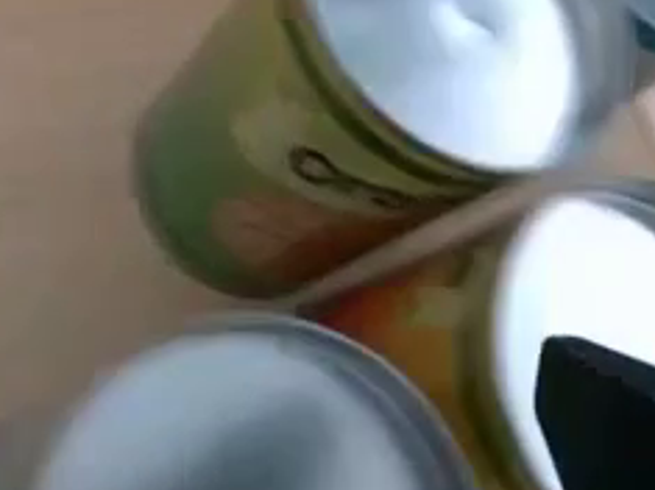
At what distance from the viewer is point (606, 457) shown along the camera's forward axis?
9.9cm

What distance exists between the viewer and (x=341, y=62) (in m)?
0.148

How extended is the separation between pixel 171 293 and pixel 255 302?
2.3 cm

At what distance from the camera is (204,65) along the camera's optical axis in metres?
0.191

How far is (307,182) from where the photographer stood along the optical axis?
174 mm

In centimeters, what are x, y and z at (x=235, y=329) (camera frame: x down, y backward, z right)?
(1.2, -12.5, -1.3)

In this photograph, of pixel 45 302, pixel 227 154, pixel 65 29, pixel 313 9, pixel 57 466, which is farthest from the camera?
pixel 65 29

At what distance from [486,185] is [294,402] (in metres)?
0.059

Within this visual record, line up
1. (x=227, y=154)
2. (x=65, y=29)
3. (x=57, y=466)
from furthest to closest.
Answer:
(x=65, y=29)
(x=227, y=154)
(x=57, y=466)

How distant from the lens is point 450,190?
16.7 cm

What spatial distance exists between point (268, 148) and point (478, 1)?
0.151ft

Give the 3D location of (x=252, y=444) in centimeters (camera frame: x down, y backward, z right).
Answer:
(2.7, -12.2, -1.0)

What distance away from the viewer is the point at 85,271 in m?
0.216

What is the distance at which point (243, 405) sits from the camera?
0.123m

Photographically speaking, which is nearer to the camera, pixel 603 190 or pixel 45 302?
pixel 603 190

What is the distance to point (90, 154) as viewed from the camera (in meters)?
0.224

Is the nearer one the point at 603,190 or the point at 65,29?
the point at 603,190

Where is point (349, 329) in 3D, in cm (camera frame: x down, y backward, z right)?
(1.8, -19.4, 0.4)

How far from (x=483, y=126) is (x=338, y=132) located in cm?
2.4

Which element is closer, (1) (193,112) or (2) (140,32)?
(1) (193,112)

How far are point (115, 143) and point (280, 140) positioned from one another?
74 millimetres

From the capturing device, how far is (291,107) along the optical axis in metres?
0.163

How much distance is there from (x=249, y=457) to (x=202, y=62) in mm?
101
